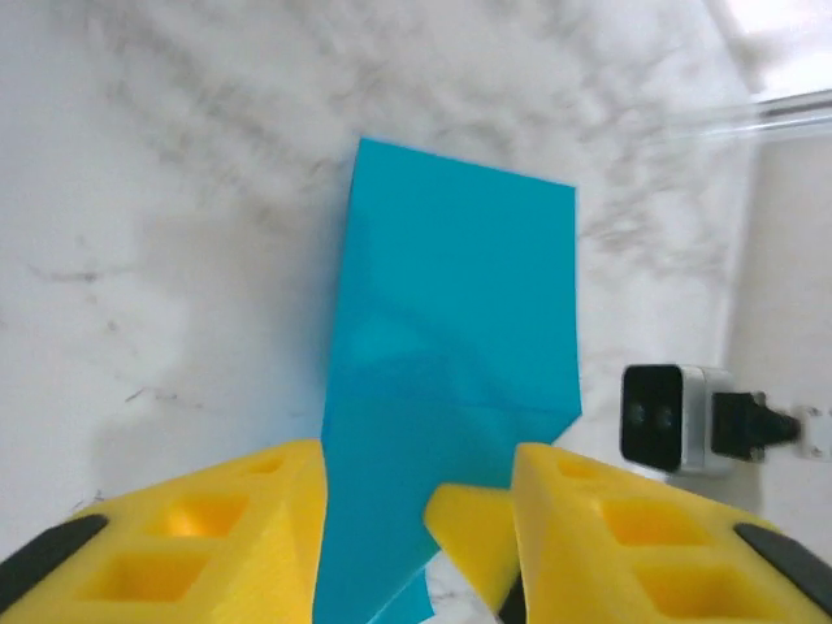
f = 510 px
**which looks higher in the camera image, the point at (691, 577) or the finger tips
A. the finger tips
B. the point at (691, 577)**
A. the finger tips

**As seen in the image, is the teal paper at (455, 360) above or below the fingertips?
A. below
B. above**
B. above

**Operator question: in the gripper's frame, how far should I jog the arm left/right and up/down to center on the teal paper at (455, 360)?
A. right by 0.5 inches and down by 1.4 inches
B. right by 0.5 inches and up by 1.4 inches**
A. right by 0.5 inches and down by 1.4 inches

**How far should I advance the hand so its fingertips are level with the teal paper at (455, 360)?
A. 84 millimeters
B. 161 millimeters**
A. 84 millimeters

